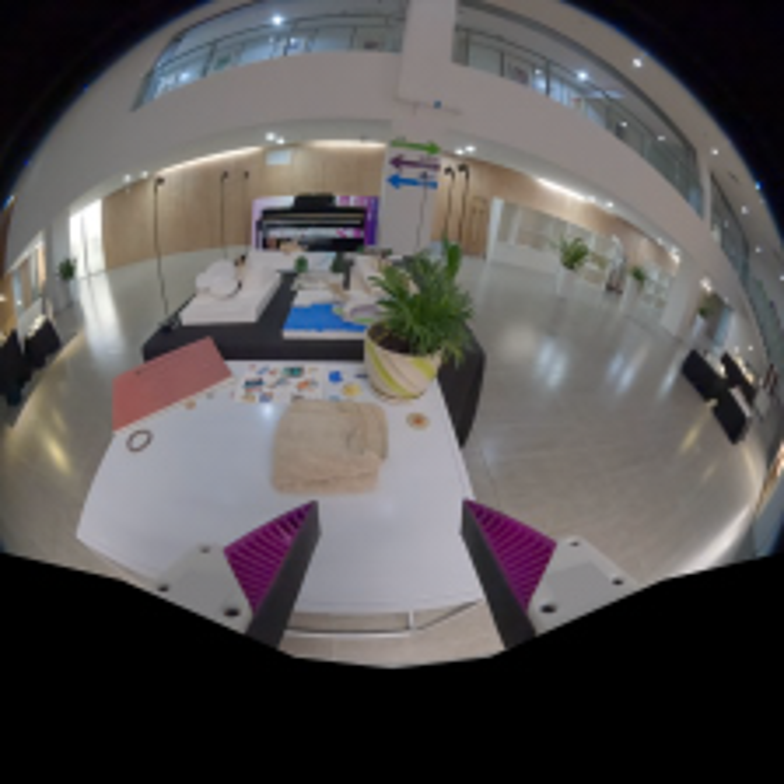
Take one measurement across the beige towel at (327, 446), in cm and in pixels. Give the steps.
Actual size ≈ 21.7 cm
Opposite edges: (274, 446), (386, 446)
Size in the image = 386 − 274 = 112 px
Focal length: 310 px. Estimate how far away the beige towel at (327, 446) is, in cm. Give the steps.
Depth = focal length × actual size ÷ size in the image = 310 × 21.7 ÷ 112 = 60.1 cm
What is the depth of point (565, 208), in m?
4.99
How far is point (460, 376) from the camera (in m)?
1.03
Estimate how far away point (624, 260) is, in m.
5.46
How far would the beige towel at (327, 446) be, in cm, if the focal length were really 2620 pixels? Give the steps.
Depth = focal length × actual size ÷ size in the image = 2620 × 21.7 ÷ 112 = 507.6 cm
